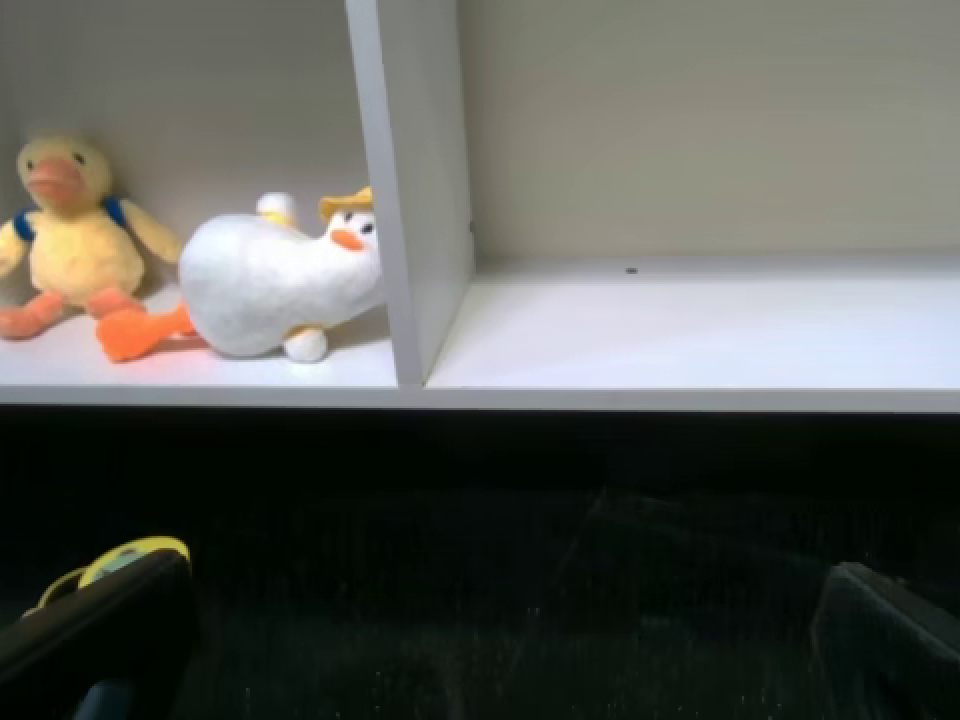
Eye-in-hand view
Compared with the jaws, the yellow duck located at column 77, row 231 is off to the left.
The Euclidean distance from the gripper fingertips to the white duck located at column 277, row 287 is 27.1 centimetres.
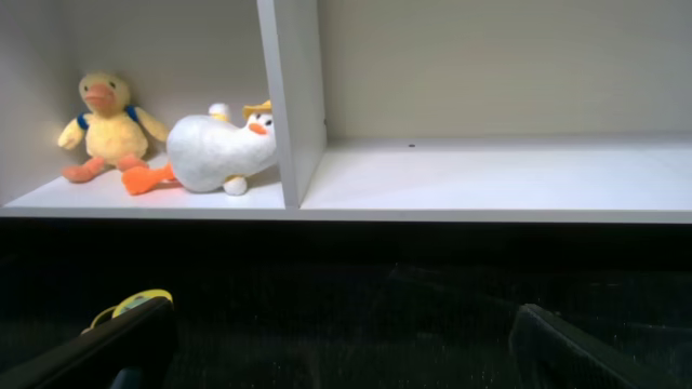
Compared with the jaws, the yellow duck located at column 116, row 139 is off to the left.
The Euclidean distance from the gripper fingertips to the white duck located at column 220, row 152 is 27.0 centimetres.
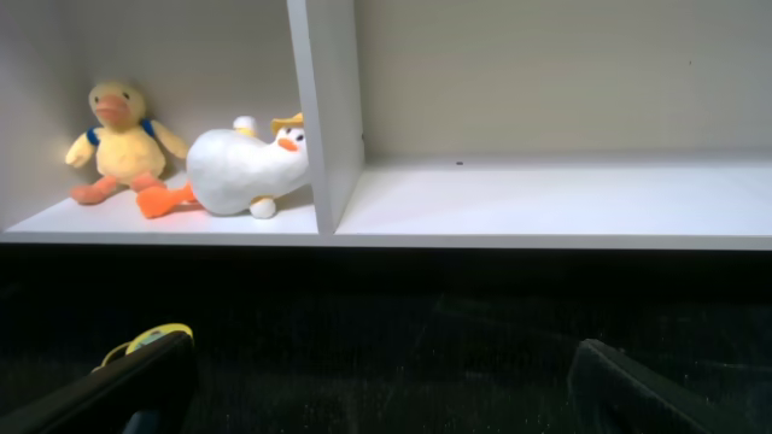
Compared with the jaws, the white duck located at column 245, row 170 is off to the left.
The Euclidean distance from the gripper fingertips to the yellow duck located at column 122, row 142 is 42.7 centimetres.
